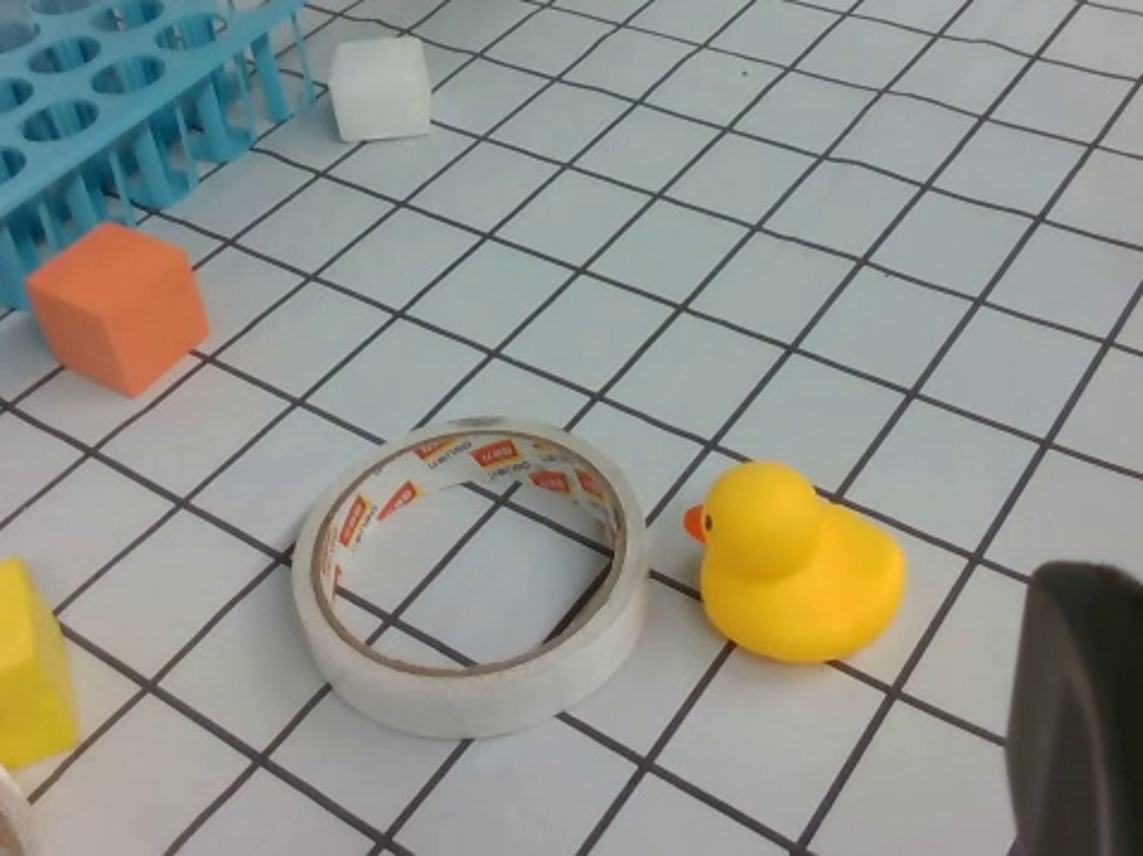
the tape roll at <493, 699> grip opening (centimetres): 9
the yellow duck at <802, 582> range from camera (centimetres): 36
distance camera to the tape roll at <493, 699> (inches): 14
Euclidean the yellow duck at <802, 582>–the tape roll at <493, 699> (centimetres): 8
